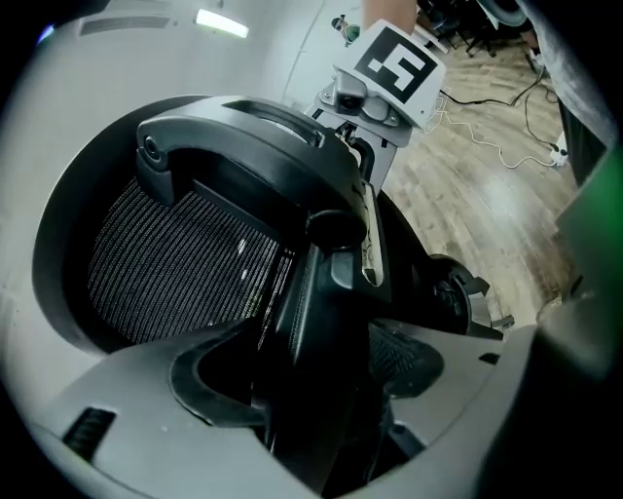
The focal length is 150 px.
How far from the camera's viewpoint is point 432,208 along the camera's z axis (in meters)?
1.294

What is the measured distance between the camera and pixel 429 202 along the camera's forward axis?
1.350m

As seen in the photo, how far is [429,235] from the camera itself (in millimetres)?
1267

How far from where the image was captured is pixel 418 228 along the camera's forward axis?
1.436m

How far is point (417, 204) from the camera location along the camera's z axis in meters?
1.530

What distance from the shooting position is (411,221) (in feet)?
5.140

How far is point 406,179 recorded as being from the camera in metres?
1.804

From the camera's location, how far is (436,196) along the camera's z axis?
1.266 metres

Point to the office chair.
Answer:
(184, 253)
